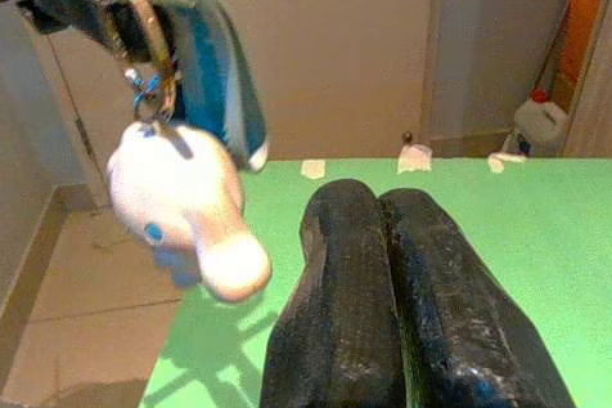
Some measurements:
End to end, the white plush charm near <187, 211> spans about 42 mm.
